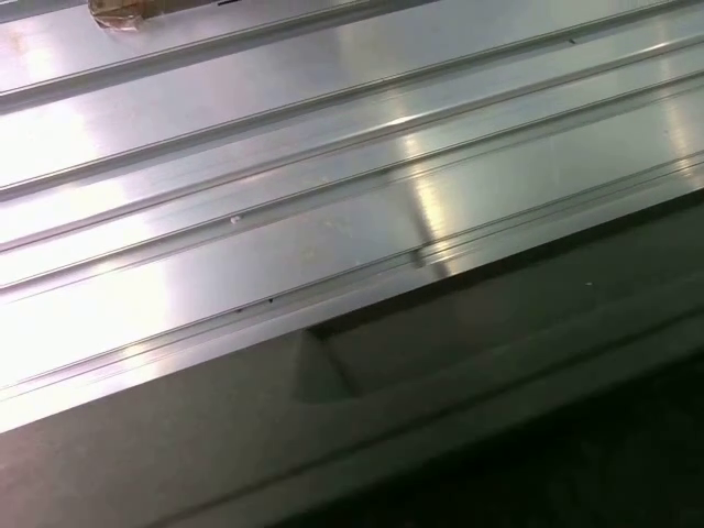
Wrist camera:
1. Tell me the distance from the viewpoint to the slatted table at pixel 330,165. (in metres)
0.200
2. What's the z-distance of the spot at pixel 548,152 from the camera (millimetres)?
212
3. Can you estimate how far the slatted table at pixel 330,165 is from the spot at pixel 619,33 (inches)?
6.5
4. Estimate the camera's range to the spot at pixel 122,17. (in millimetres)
188
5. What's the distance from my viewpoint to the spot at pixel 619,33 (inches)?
8.7
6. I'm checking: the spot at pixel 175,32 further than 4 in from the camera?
Yes.
